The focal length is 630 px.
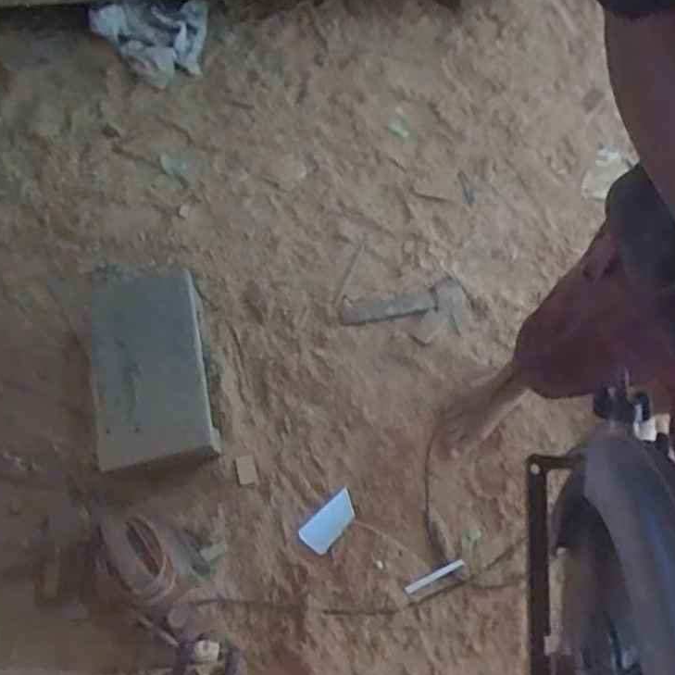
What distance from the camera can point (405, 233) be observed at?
1350 mm

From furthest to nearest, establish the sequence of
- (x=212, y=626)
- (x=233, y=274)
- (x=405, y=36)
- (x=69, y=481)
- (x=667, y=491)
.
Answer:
(x=405, y=36)
(x=233, y=274)
(x=69, y=481)
(x=212, y=626)
(x=667, y=491)

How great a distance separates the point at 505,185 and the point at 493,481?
671 mm

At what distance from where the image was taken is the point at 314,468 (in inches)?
46.77

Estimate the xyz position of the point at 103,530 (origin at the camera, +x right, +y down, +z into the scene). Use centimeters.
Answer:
(-41.0, 33.8, 114.5)

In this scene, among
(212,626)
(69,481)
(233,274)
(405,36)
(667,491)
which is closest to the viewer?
(667,491)

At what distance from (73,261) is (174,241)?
203 millimetres

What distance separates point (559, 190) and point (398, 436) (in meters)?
0.678

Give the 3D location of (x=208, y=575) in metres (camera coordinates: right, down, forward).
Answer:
(-0.221, 0.412, 1.121)

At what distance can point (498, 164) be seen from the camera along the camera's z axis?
144.4cm

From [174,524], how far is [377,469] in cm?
37.6

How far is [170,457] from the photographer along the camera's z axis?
3.661 feet

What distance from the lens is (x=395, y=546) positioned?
1.143 m

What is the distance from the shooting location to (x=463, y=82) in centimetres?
153.6

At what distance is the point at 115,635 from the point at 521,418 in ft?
2.685

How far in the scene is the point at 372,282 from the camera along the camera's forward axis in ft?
4.271

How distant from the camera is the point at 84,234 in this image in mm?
1336

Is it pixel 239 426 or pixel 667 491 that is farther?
pixel 239 426

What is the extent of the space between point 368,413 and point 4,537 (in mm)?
697

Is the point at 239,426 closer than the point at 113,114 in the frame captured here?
Yes

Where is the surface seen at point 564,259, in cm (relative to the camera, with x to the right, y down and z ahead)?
(48.1, -16.5, 131.0)

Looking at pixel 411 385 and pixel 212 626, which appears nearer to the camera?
pixel 212 626

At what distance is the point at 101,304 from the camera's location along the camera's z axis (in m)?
1.211
